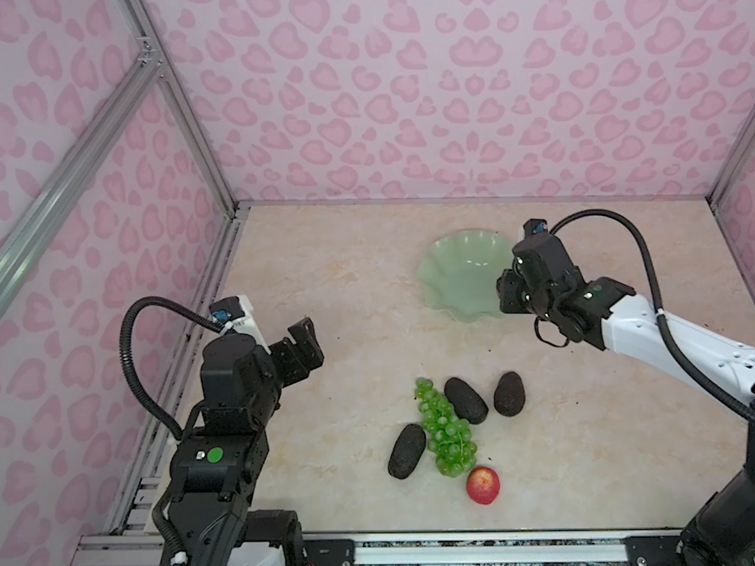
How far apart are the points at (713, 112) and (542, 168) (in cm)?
37.5
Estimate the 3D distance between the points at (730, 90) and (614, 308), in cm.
70.0
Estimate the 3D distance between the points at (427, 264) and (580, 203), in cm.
43.4
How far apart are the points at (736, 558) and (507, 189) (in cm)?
83.6
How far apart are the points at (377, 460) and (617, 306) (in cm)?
49.5
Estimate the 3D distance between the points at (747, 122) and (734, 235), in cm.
27.0
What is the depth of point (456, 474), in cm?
80.8
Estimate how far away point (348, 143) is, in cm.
114.3
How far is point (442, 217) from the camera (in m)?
1.21
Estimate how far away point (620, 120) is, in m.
1.10
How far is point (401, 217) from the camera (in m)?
1.21
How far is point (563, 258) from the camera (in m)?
0.67
